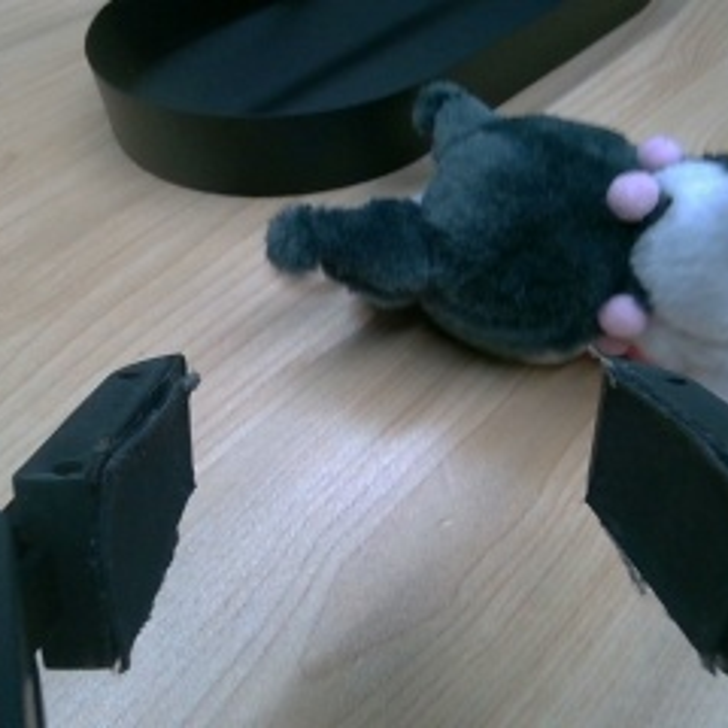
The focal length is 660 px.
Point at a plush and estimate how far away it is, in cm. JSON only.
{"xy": [583, 241], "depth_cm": 14.4}
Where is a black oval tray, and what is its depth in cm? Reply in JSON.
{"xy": [256, 89], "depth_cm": 27.2}
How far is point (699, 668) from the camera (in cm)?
12.5
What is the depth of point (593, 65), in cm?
27.4
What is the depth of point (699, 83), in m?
0.259
